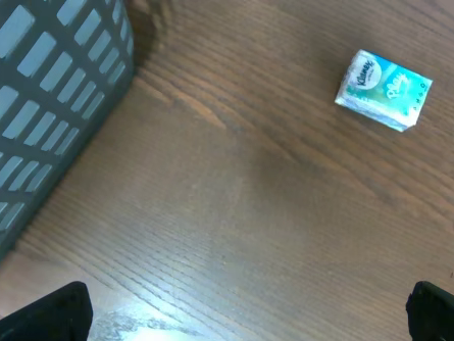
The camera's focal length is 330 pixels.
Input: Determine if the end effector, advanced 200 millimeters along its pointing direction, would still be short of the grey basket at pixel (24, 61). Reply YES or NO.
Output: NO
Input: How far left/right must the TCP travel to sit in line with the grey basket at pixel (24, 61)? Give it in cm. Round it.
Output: Left: 12 centimeters
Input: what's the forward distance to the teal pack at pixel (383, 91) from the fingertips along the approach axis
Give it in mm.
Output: About 243 millimeters
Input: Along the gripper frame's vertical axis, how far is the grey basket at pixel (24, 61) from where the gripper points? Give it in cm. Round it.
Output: Up: 5 centimeters
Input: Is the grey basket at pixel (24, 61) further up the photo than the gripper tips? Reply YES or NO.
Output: YES
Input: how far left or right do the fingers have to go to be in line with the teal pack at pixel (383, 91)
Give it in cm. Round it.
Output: Right: 13 centimeters
